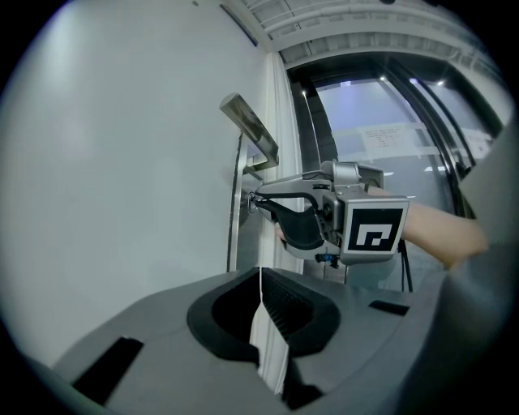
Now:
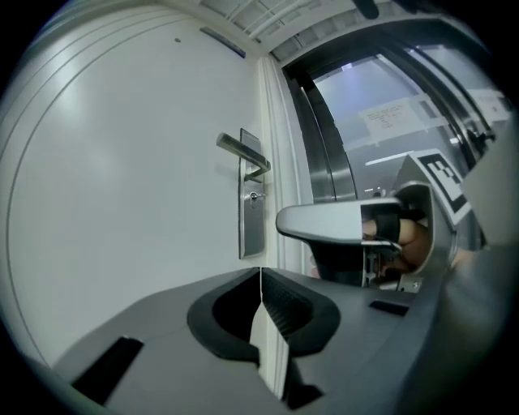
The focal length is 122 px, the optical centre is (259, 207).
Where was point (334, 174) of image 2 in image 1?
hidden
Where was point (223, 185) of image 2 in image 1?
[214, 174]
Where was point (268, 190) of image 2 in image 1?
hidden
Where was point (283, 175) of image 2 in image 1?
[284, 176]
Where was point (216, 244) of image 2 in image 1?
[197, 262]
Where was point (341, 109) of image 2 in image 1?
[340, 121]
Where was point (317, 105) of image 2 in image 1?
[316, 113]
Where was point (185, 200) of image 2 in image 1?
[151, 188]
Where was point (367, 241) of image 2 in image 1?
moved
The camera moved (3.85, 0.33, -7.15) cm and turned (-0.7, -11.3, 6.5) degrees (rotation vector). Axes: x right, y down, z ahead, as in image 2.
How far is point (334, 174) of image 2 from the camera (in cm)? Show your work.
In image 1: hidden, so can't triangulate
Depth by eye ≈ 57.5 cm
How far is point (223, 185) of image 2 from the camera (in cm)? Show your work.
In image 1: (214, 174)
Lens distortion: small
Without the rotation = (214, 174) rotated by (0.7, 11.3, -6.5) degrees = (236, 178)
Disparity in x = 236 - 223 = 13 px
Pixels from centre = 236 - 259 = -23 px
Depth = (focal length · move right - pixels from centre · move ahead) / disparity = (122 · 3.85 - (-23) · (-7.15)) / 13 = (469.7 - 164.45) / 13 = 305.25 / 13 = 23.5 cm
